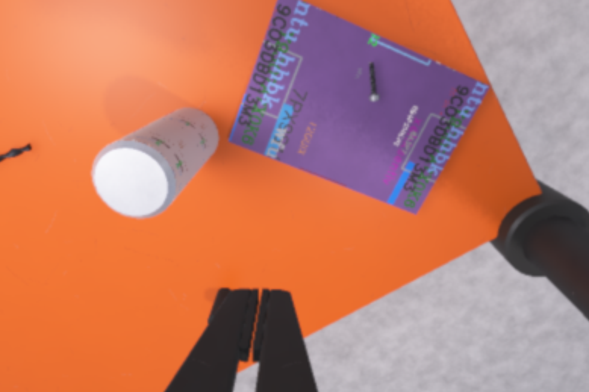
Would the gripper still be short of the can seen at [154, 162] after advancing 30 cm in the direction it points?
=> no
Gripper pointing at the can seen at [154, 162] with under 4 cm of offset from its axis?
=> no
